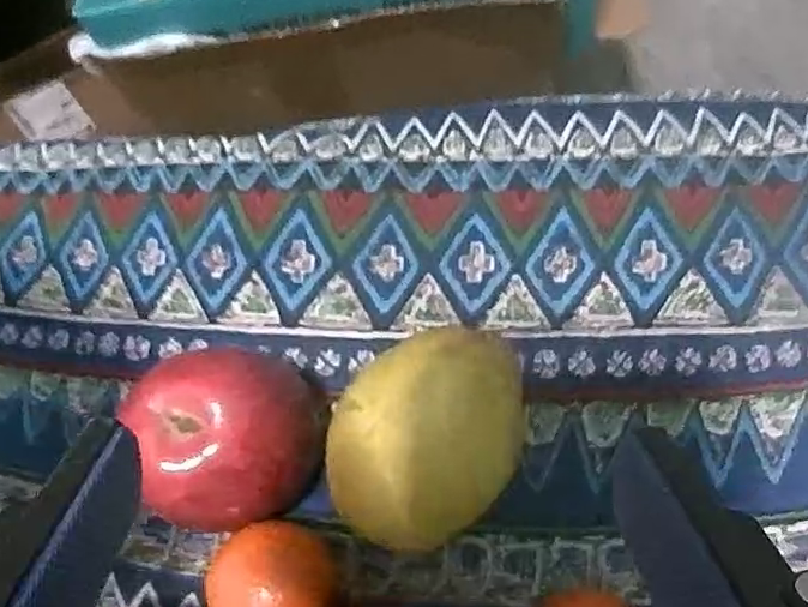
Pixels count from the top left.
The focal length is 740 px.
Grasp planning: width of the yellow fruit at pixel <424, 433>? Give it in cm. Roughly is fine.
Approx. 6 cm

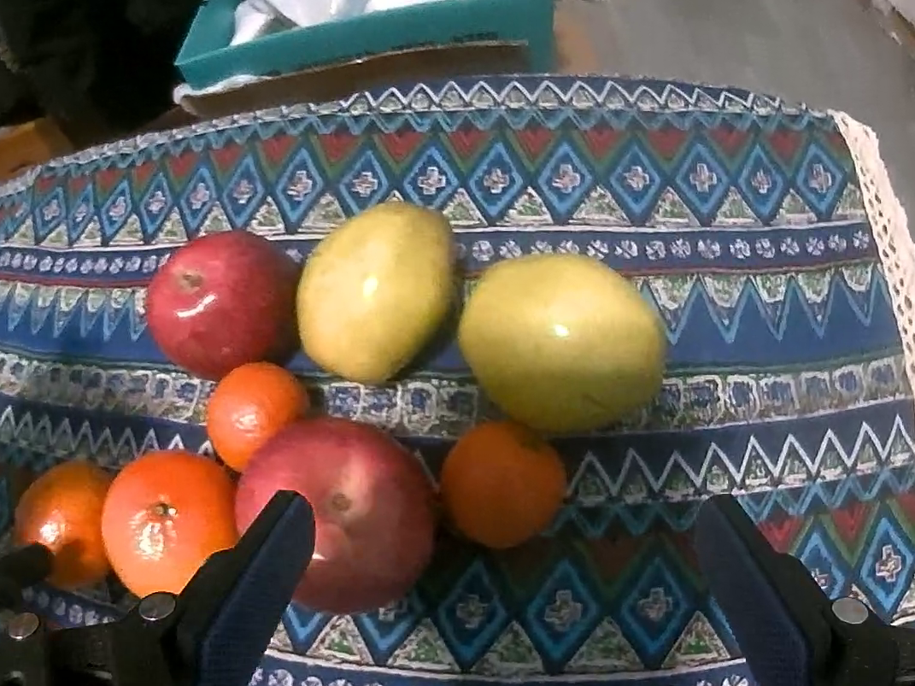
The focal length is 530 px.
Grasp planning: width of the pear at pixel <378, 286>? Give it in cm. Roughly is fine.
Approx. 6 cm

